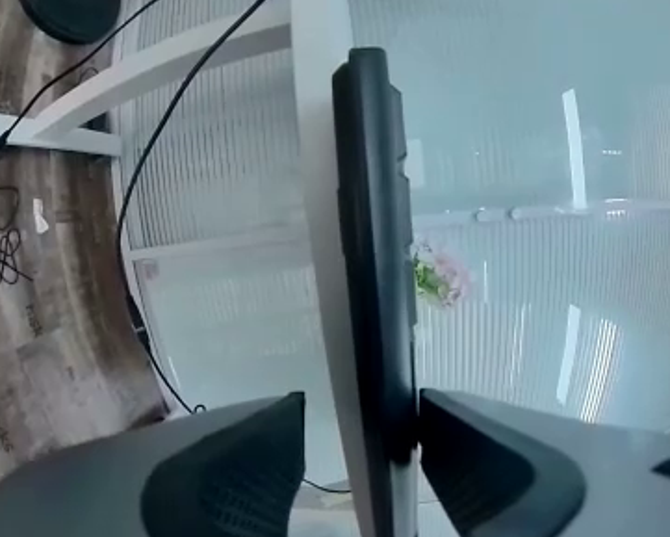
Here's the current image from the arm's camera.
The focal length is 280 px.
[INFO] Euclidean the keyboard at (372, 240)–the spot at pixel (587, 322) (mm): 938
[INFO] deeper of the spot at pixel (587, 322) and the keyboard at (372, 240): spot at pixel (587, 322)
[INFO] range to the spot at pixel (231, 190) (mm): 683
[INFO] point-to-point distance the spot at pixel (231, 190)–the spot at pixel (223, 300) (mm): 298
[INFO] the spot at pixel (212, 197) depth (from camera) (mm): 694
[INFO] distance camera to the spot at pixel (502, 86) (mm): 547
